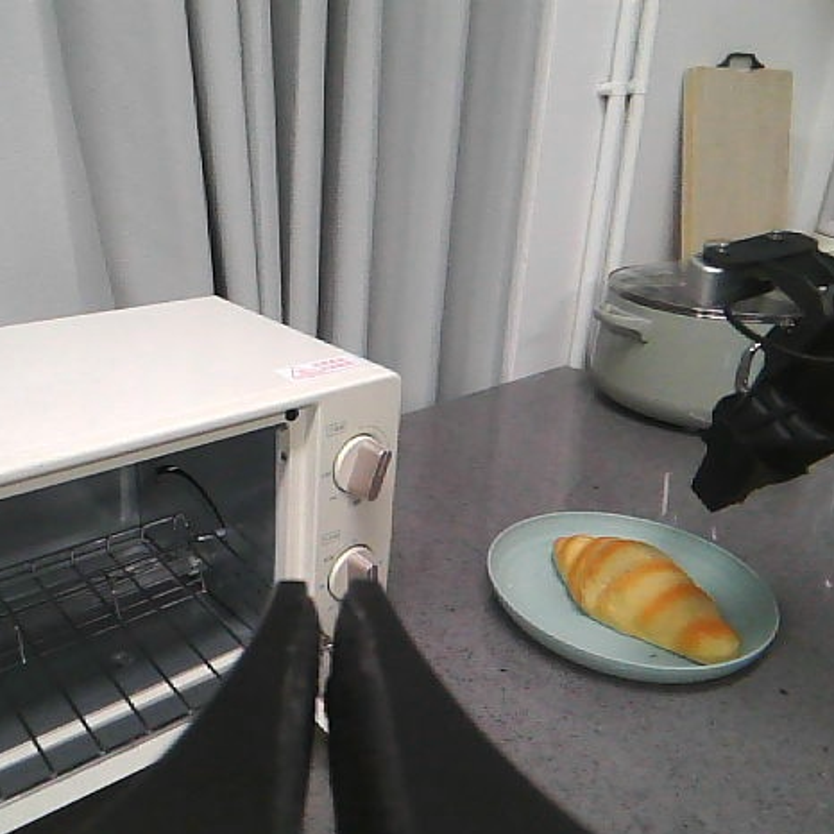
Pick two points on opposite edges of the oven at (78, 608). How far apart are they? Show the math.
Actual span ≈ 28.2 cm
Edge pixels: (78, 317), (78, 797)
Span in the image = 797 - 317 = 480 px
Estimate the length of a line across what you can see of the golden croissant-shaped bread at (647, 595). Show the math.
Actual span ≈ 6.0 cm
Edge pixels: (628, 634), (666, 558)
Span in the image = sqrt((666 - 628)^2 + (634 - 558)^2) = 85 px
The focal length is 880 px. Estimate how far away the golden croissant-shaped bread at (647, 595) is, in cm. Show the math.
Depth = focal length * actual span / span in the image = 880 * 6.0 / 85 = 62.1 cm
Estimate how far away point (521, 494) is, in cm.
80.0
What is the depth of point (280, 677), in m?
0.09
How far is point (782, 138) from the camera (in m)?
1.23
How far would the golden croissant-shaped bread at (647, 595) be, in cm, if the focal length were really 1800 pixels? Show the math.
Depth = focal length * actual span / span in the image = 1800 * 6.0 / 85 = 127.1 cm
